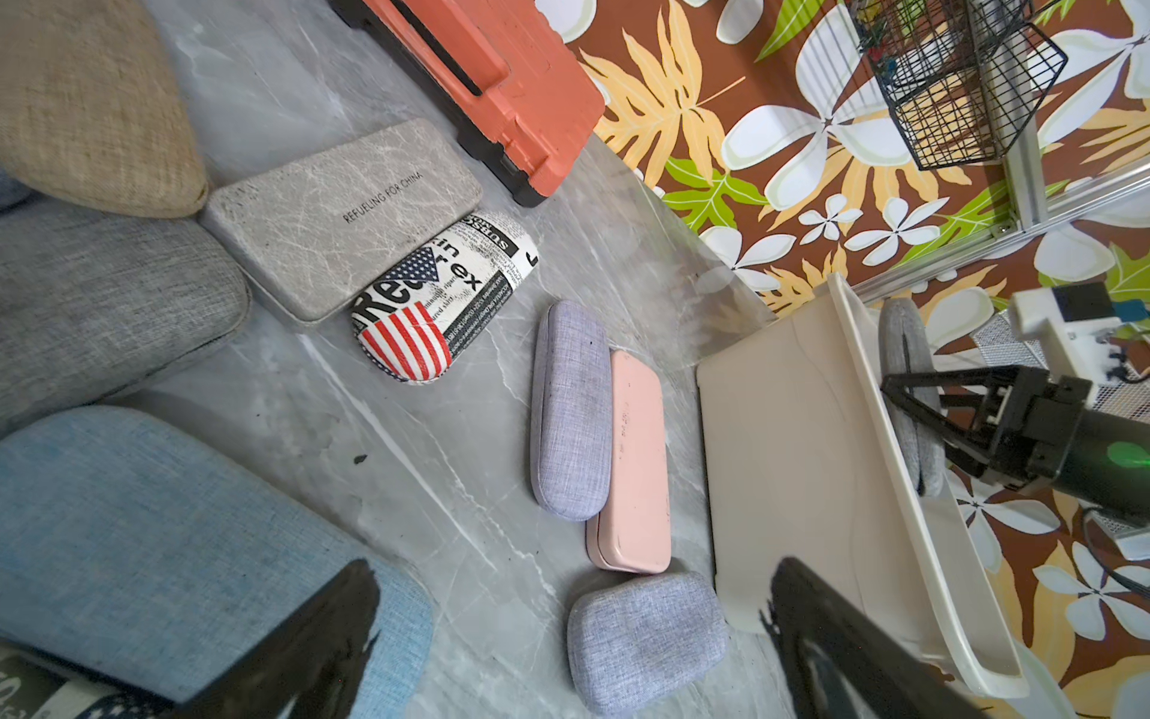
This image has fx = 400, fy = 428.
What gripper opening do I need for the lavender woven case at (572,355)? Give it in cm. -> 6.1 centimetres.
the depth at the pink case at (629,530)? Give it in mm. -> 287 millimetres.
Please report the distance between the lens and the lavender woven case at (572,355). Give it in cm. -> 30.2 centimetres.
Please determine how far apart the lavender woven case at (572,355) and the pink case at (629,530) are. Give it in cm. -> 12.4 centimetres.
